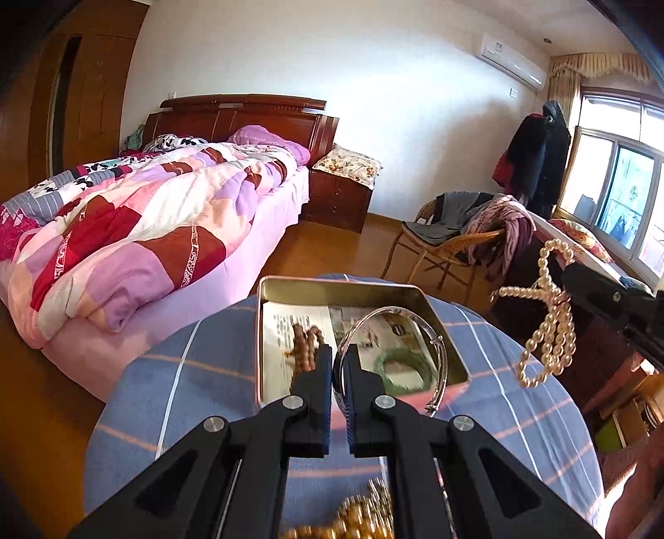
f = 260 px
More than 0.7 metres between the camera and the surface at x=272, y=152? Reply YES or NO.
YES
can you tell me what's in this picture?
a gripper holds a silver bangle over an open tin of jewelry on a cloth-covered table in a bedroom, while another gripper at the right dangles a pearl-like bead strand.
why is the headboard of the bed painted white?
it isn't white, it's dark reddish-brown wood
Which is farther away in this picture, the surface at x=393, y=207 or the blue checked tablecloth near x=519, y=398?
surface at x=393, y=207
Estimate how far from the lens the surface at x=336, y=188 is. Use metres. Number only.
1.96
